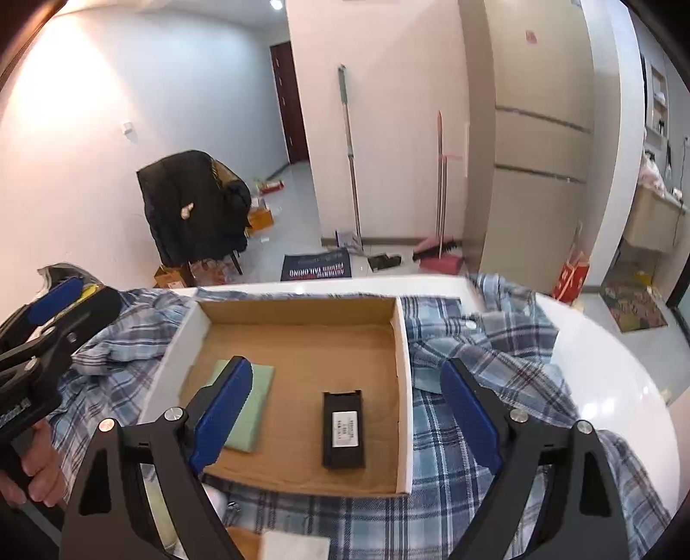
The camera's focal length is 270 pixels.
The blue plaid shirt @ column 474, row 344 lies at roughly 226 millimeters from the camera.
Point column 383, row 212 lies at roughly 1594 millimeters from the camera.
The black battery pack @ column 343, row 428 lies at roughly 191 millimeters from the camera.
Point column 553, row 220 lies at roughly 923 millimeters from the camera.
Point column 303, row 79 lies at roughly 1137 millimeters from the camera.
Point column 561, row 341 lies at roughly 236 millimeters from the camera.
